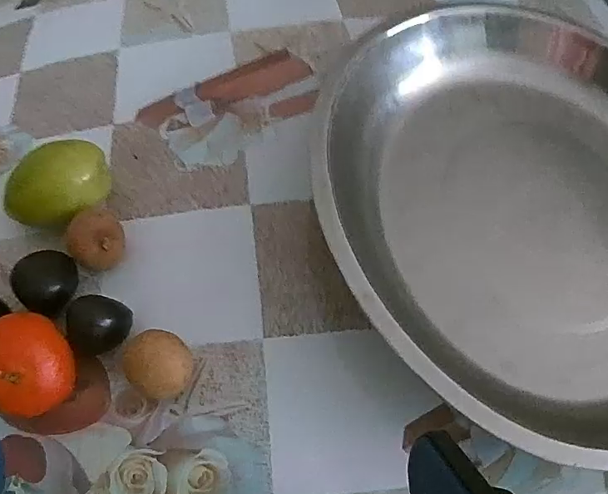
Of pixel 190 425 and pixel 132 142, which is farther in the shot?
pixel 132 142

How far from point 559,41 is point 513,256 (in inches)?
5.12

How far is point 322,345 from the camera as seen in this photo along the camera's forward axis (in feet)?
0.621

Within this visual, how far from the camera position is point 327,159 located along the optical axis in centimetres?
19.1

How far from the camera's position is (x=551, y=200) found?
0.222m

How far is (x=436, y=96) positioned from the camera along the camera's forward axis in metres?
0.250

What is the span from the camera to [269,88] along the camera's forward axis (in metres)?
0.252

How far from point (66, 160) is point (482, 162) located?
186mm

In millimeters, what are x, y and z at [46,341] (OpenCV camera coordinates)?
(-89, 32, 158)

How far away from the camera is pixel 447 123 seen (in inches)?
9.53

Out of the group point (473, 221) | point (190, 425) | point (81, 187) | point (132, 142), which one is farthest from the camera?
point (132, 142)

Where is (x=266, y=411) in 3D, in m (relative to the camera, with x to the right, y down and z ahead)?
(-0.012, 0.059, 0.176)

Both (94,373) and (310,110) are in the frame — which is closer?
(94,373)

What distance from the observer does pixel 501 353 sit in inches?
7.37

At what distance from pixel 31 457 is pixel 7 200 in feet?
0.362

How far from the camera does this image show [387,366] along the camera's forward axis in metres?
0.185

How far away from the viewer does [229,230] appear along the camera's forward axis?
212 mm

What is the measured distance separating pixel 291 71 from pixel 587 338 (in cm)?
19.0

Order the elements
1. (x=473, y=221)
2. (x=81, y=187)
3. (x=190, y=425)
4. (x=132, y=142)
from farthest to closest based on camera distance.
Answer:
(x=132, y=142)
(x=473, y=221)
(x=81, y=187)
(x=190, y=425)

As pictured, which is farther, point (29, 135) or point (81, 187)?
point (29, 135)

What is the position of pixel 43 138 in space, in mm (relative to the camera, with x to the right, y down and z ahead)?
(-134, -60, 240)

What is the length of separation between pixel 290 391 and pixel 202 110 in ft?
0.472

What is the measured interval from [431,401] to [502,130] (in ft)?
0.463
